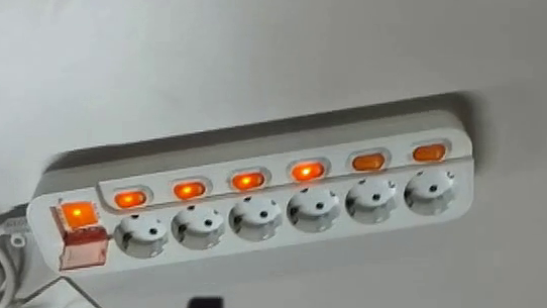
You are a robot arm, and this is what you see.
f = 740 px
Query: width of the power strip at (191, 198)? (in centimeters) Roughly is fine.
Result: 9
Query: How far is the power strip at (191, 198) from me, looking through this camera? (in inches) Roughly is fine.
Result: 21
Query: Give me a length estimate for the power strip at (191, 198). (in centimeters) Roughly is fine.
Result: 31
